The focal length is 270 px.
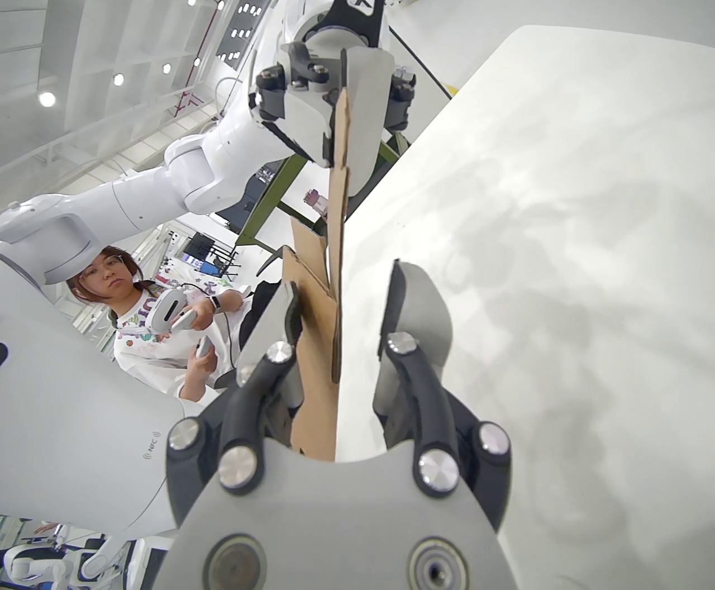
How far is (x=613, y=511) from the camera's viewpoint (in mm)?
129

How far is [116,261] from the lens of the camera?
0.82m

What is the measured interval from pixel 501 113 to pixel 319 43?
0.33 meters

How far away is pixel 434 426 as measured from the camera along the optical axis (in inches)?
2.50

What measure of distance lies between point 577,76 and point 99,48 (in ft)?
20.35

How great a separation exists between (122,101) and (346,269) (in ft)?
22.22

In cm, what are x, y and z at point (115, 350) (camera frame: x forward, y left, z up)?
(79.4, 73.3, -21.8)

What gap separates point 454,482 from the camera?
53 mm

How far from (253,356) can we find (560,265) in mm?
252

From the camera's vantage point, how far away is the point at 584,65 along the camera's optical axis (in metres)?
0.28

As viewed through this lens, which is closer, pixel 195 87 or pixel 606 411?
pixel 606 411

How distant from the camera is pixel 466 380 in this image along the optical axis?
0.809 feet

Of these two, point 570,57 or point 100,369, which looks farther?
point 100,369

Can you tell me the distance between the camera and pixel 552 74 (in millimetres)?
313

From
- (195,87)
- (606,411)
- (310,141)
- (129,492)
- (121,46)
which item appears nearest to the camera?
(310,141)

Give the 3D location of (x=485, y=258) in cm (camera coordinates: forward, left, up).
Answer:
(28.8, -14.8, 2.4)

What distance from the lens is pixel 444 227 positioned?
0.37m

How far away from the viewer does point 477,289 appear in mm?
280

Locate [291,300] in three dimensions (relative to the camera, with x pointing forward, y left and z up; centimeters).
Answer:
(11.9, 2.6, -0.9)

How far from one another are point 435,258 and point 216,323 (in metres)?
0.83

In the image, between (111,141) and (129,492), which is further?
(111,141)

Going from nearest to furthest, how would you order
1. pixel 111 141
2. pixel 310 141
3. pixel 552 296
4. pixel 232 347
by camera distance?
pixel 310 141 → pixel 552 296 → pixel 232 347 → pixel 111 141

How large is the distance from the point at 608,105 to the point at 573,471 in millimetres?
323
